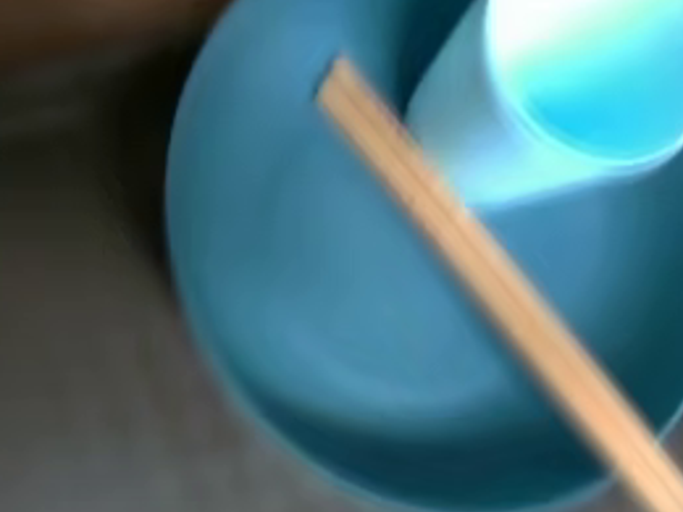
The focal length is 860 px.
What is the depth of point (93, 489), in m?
0.293
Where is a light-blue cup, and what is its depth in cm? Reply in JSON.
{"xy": [566, 93], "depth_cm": 29.9}
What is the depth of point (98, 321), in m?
0.297
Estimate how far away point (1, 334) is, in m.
0.290
